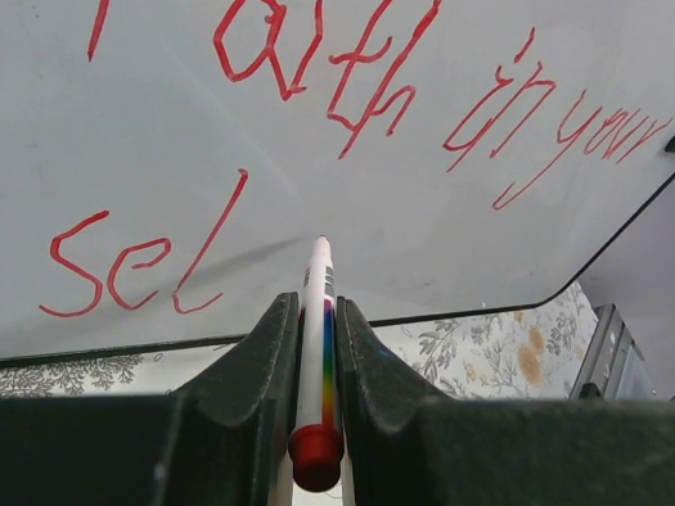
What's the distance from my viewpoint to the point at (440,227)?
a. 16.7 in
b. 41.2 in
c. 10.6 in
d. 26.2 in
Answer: c
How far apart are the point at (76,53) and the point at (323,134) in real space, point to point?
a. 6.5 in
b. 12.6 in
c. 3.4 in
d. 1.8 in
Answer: c
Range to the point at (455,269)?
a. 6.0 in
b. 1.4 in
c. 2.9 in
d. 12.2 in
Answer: d
